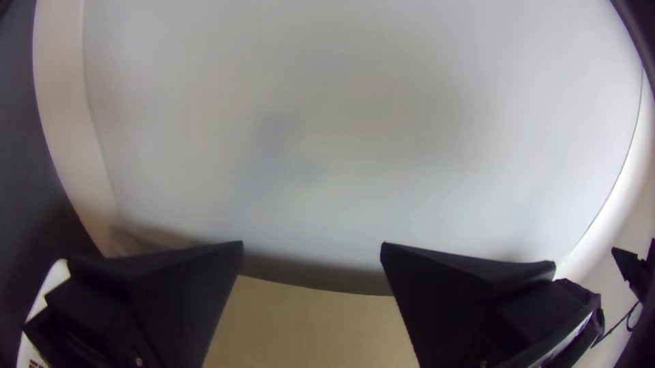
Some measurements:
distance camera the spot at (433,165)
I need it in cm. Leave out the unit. 40.4
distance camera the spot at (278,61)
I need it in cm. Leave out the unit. 33.3
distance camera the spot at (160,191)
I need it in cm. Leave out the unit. 53.8
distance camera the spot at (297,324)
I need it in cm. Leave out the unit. 40.0
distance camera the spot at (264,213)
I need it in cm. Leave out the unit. 52.6
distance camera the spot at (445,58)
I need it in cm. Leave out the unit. 28.8
